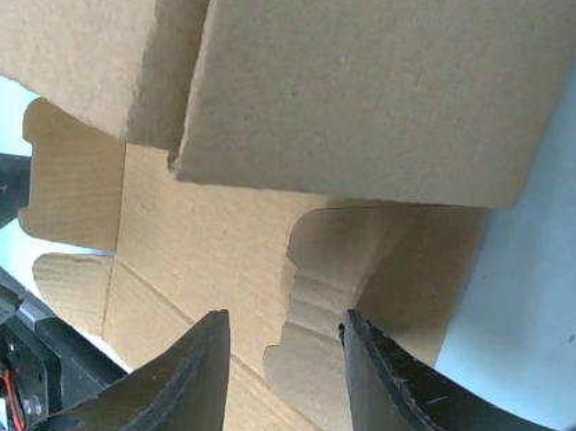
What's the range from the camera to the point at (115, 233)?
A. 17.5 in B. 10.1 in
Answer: B.
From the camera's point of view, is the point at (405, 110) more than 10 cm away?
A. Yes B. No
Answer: B.
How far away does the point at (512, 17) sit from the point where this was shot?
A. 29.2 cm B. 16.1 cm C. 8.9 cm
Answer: C.
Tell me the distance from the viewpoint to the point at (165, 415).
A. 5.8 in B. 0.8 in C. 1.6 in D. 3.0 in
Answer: D.
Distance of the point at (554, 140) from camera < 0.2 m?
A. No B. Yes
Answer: B.
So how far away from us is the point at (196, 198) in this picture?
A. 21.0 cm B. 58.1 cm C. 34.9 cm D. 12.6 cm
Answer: A.
